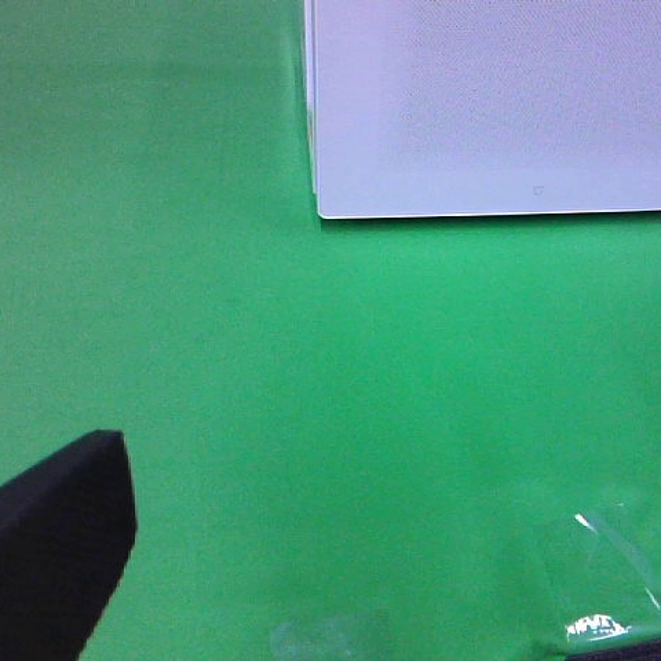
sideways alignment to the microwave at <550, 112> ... Right by 10.6 centimeters
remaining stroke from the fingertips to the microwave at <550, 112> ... 39.9 centimeters
